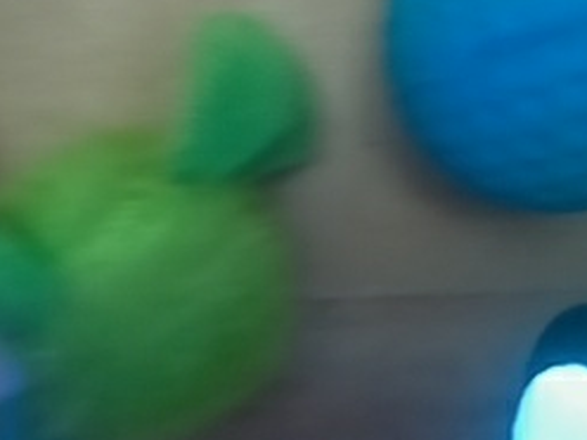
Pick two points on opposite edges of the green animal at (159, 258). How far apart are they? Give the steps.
Physical size ≈ 3.5 cm
Opposite edges: (79, 142), (253, 393)
Apparent size = √((253 - 79)² + (393 - 142)²) = 305 px
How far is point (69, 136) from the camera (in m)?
0.11
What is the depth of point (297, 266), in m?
0.12
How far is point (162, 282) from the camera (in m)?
0.08
